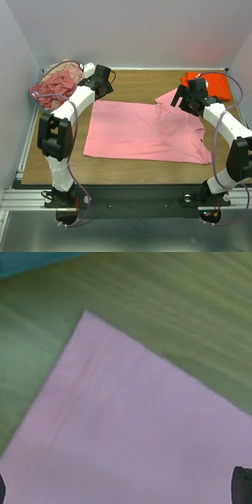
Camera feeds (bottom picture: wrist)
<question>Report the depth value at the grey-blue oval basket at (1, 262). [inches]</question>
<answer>7.6</answer>
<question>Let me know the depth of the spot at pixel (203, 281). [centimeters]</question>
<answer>28.4</answer>
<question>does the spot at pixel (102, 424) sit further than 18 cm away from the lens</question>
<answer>yes</answer>
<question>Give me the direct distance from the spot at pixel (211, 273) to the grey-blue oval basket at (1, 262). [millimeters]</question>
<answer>144</answer>
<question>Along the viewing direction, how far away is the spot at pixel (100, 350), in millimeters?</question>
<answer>276</answer>
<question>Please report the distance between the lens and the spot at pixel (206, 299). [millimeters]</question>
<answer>284</answer>
